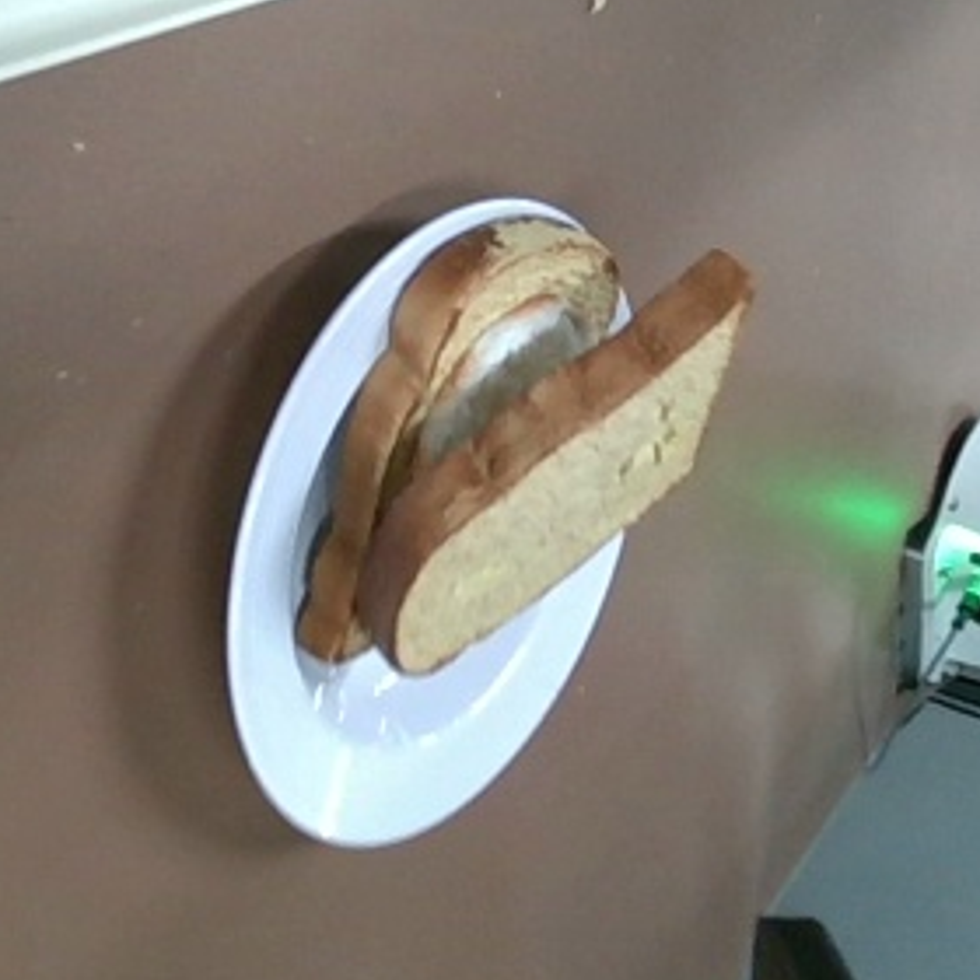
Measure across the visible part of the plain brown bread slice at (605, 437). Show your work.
True size ≈ 14.3 cm
Edge pixels: (366, 623), (737, 336)
Apparent size = √((737 - 366)² + (623 - 336)²) = 469 px
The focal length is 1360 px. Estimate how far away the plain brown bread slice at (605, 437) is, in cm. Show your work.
Distance from the camera = focal length × true size / apparent size = 1360 × 14.3 / 469 = 41.5 cm
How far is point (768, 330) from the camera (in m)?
0.690
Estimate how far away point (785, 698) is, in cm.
84.9
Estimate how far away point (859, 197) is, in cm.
74.0
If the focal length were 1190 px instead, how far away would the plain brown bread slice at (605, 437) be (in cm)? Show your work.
Distance from the camera = focal length × true size / apparent size = 1190 × 14.3 / 469 = 36.3 cm
